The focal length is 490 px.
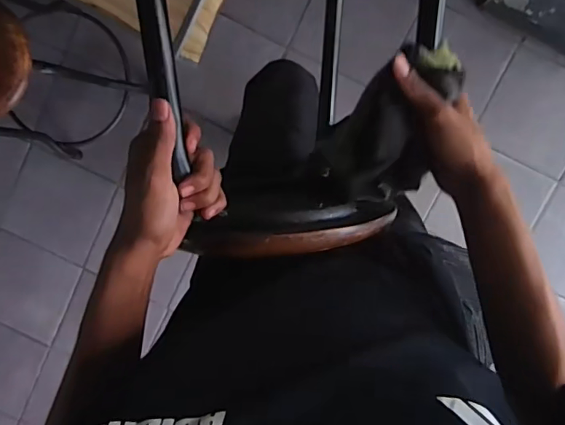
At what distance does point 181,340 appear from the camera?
421 mm

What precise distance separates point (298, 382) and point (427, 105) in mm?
248

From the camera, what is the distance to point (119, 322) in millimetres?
404

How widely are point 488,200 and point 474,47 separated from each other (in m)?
1.099

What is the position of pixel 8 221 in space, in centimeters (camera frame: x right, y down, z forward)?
(-85.4, 2.7, 156.4)

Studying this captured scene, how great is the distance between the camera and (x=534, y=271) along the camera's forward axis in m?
0.410

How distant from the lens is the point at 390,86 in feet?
1.367

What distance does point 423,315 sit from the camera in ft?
1.361

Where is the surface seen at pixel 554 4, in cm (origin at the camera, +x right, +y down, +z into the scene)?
(69.6, -53.1, 123.5)

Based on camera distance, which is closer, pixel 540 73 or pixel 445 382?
pixel 445 382

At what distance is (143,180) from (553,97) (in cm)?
137.1

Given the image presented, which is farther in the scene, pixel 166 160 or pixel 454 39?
pixel 454 39

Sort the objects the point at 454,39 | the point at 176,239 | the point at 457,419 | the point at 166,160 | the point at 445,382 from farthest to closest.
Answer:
the point at 454,39, the point at 176,239, the point at 166,160, the point at 445,382, the point at 457,419

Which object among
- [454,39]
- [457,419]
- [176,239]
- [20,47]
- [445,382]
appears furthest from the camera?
[454,39]

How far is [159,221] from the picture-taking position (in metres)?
0.388

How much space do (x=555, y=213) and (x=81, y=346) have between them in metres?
1.417

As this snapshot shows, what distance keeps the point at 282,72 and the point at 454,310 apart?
1.753 ft

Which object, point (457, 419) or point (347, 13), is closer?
point (457, 419)

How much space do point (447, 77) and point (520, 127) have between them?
114.0 cm

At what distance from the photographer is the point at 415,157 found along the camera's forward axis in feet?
1.457

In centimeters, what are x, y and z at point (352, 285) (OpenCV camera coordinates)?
(6.2, 6.4, 42.9)

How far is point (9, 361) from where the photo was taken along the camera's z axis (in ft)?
5.154

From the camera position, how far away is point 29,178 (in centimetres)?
154.7
